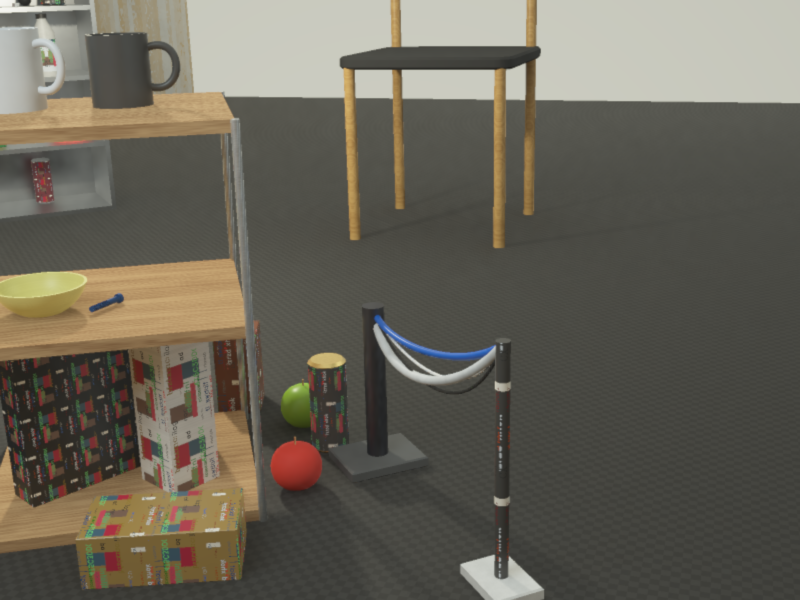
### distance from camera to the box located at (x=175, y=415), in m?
1.27 m

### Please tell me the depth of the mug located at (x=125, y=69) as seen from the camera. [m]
1.22 m

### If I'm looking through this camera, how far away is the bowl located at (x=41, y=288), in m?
1.29 m

